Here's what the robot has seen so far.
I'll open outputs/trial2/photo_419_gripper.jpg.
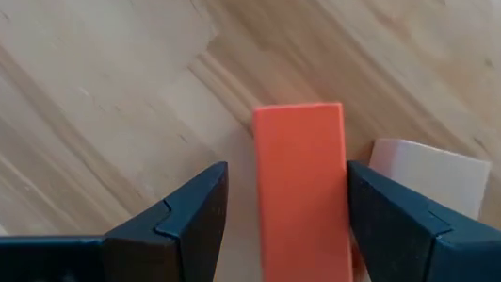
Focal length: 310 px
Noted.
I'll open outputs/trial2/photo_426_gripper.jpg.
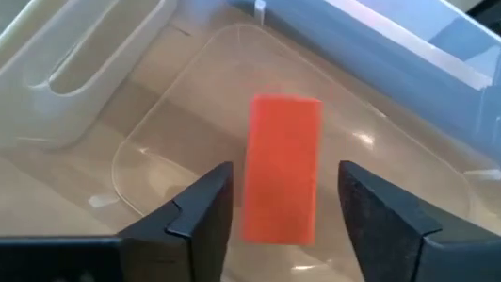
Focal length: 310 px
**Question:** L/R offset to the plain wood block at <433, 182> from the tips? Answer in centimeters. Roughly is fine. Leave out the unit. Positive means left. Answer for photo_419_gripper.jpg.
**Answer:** -5

